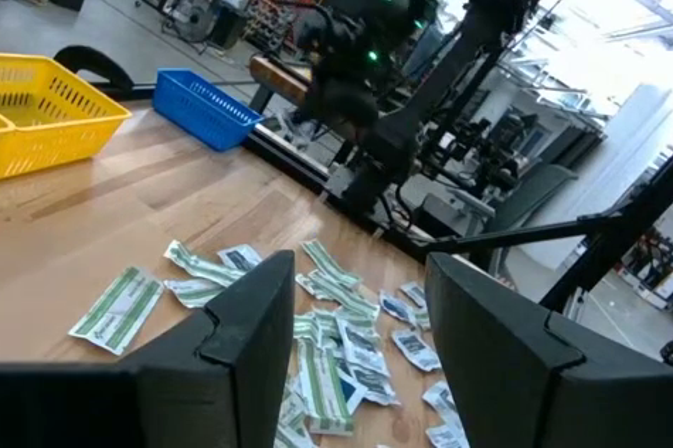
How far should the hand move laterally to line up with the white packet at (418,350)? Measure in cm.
right by 9.7 centimetres
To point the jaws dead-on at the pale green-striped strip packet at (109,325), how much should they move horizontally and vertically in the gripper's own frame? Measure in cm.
left by 14.9 centimetres, down by 12.7 centimetres
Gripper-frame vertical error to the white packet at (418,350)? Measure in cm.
down by 27.0 centimetres
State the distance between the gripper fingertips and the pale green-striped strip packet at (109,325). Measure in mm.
251 millimetres
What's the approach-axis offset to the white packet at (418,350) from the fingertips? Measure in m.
0.314 metres
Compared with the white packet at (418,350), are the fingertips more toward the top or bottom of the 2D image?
top
